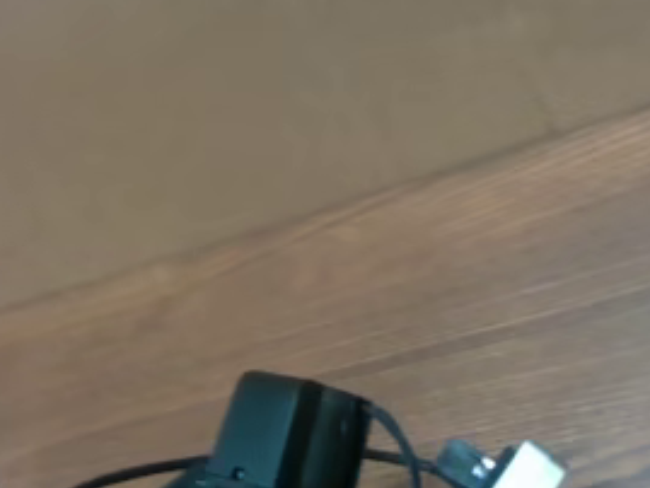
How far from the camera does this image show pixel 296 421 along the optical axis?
33.9 cm

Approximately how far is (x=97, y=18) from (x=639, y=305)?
0.416 metres

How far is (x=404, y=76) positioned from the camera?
0.579 meters

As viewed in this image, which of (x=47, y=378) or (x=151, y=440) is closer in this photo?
(x=151, y=440)

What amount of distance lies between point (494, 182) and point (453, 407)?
190 millimetres

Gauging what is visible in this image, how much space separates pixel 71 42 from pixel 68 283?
304 mm

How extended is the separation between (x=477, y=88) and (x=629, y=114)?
12.1cm

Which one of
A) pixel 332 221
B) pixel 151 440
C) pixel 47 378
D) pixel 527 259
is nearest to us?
pixel 527 259

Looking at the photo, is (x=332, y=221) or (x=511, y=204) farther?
(x=332, y=221)

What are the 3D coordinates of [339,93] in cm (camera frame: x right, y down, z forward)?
(1.2, -11.5, 59.4)

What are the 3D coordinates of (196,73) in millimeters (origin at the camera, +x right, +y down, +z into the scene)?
(-95, -128, 586)

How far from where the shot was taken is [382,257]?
63.1cm

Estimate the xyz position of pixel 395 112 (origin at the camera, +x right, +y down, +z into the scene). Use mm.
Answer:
(55, -103, 606)

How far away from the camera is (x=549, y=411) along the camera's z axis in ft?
1.604

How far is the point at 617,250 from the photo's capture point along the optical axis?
53.1cm

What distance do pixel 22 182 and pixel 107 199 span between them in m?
0.072

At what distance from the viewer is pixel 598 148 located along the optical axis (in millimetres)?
588

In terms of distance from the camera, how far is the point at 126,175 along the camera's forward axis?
0.675 meters

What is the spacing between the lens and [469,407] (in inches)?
20.41

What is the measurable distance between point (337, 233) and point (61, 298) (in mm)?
318

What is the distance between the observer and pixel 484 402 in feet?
1.689

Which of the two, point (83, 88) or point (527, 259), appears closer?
point (527, 259)

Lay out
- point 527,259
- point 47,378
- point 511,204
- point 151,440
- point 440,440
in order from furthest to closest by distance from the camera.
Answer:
point 47,378 → point 151,440 → point 511,204 → point 527,259 → point 440,440
